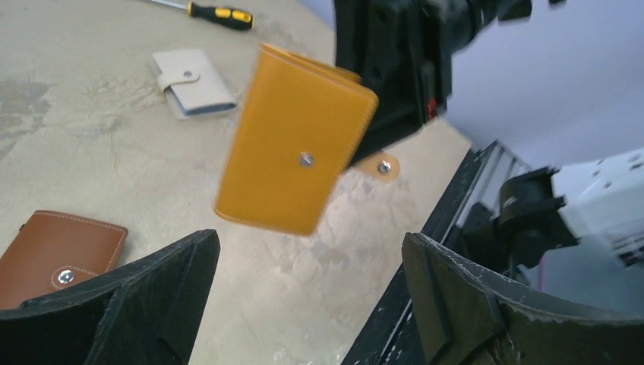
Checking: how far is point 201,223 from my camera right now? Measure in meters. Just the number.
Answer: 0.343
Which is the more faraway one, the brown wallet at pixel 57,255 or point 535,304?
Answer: brown wallet at pixel 57,255
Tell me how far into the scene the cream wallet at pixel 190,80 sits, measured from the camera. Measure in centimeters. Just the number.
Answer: 41.0
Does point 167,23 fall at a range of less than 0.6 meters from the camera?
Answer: yes
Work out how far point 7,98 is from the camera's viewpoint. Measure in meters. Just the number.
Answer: 0.337
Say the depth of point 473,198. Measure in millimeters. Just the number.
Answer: 537
